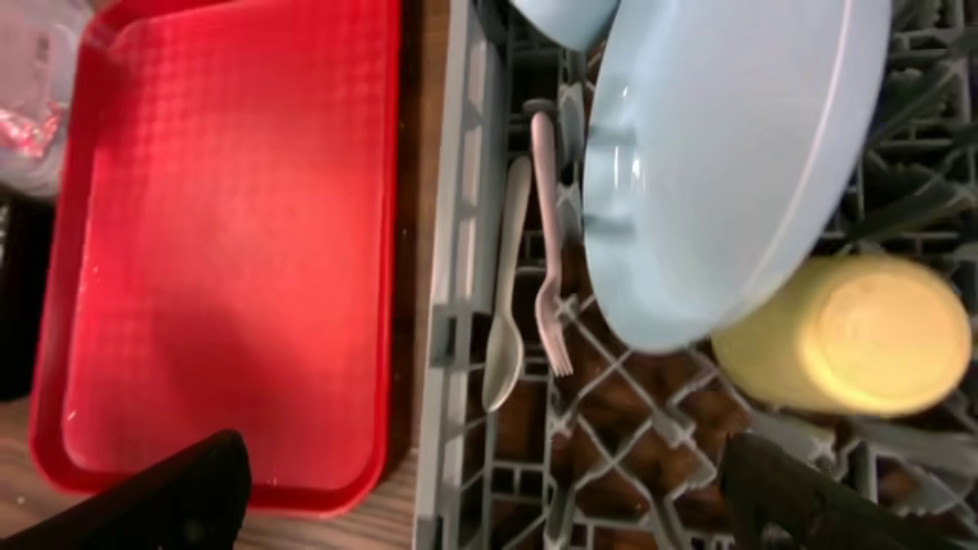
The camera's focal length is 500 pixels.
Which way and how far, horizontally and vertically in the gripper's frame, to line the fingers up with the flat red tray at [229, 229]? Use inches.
7.8 inches to the left, 2.2 inches down.

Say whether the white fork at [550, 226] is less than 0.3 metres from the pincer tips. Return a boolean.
True

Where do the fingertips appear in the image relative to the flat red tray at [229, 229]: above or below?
Below.

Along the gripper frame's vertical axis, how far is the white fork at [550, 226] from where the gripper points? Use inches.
1.2 inches down.

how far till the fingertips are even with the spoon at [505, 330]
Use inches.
7.0 inches.

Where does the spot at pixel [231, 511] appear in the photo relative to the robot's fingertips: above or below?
Below.

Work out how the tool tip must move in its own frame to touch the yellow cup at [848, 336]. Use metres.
0.129 metres to the right, 0.022 metres down, 0.078 metres forward.

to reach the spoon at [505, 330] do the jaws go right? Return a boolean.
True

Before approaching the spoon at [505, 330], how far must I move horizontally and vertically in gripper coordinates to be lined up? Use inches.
0.4 inches to the right, 3.1 inches down.

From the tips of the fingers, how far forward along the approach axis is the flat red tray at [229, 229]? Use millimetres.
289 millimetres.

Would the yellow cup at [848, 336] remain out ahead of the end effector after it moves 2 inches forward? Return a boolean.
True

